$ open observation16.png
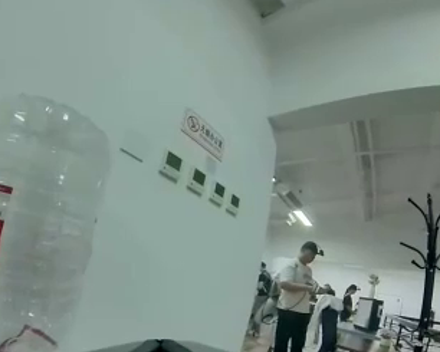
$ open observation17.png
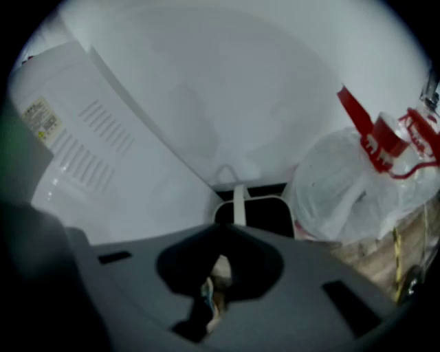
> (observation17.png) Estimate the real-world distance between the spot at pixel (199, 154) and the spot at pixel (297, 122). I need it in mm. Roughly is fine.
272 millimeters
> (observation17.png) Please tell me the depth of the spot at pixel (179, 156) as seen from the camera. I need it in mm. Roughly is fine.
308 millimeters
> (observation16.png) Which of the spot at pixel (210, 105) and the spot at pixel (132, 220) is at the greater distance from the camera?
the spot at pixel (210, 105)
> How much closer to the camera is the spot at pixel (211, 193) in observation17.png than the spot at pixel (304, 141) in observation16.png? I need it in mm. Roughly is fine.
3184 millimeters
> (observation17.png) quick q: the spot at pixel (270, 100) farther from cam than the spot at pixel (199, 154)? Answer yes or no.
no
